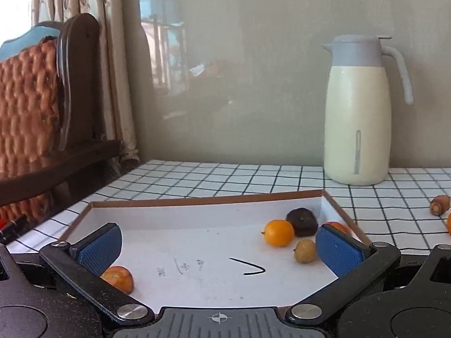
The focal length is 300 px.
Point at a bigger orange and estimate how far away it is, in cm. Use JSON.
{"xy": [278, 232], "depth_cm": 33.7}
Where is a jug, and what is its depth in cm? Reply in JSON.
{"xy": [357, 137], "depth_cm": 47.7}
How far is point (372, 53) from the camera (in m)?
0.451
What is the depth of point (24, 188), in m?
0.450
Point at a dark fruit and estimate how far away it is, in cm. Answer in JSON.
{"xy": [302, 219], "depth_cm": 36.3}
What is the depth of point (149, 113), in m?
0.772
